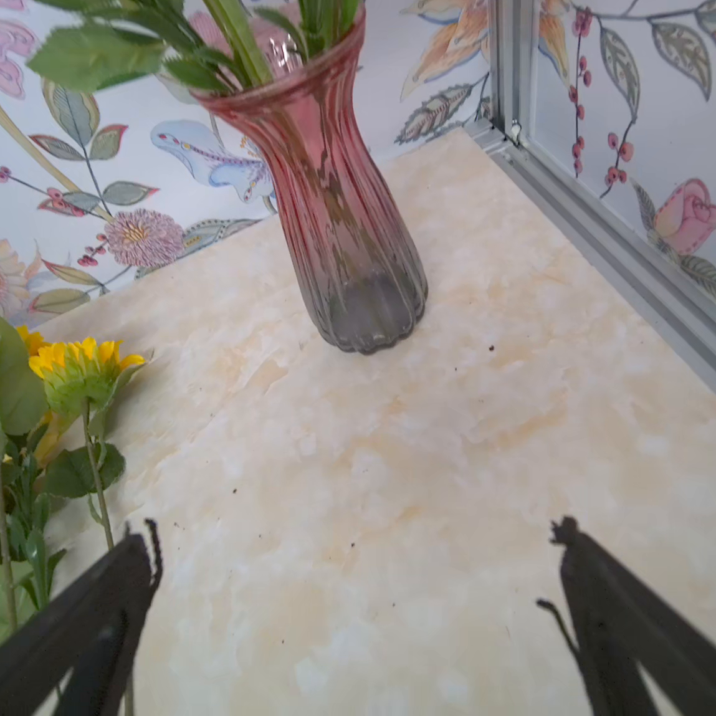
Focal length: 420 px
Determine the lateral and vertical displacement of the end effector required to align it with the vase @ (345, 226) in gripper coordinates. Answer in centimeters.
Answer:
0.8 centimeters left; 2.2 centimeters up
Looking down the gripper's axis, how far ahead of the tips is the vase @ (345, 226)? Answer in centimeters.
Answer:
20.4 centimeters
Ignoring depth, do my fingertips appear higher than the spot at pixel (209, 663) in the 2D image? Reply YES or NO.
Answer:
YES
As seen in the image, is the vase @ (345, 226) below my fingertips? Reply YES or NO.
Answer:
NO
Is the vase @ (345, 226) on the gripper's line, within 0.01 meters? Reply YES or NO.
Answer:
NO
